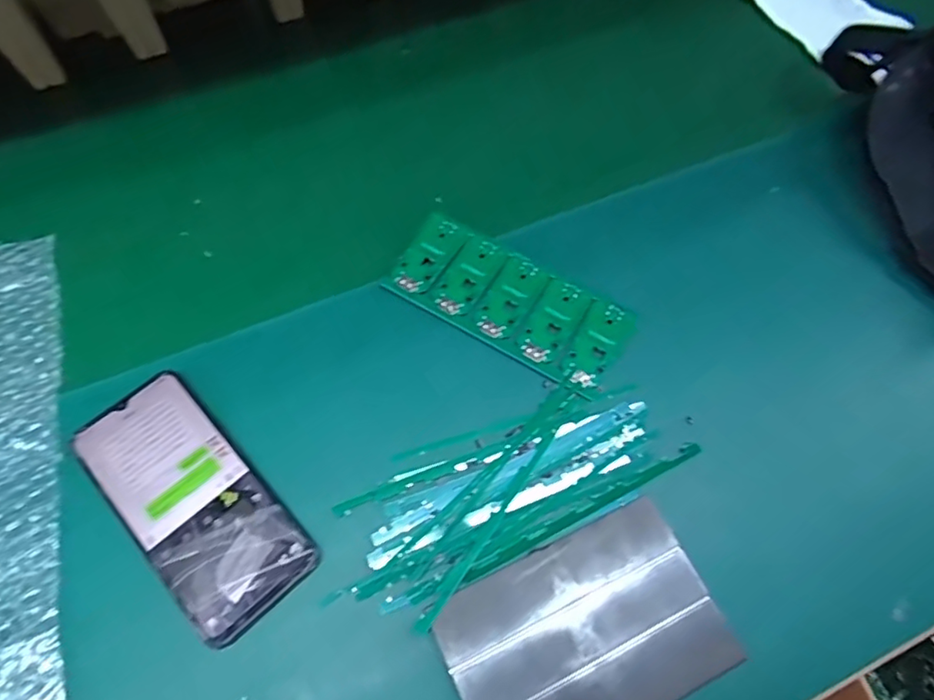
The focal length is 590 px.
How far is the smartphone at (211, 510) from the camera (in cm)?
35.4
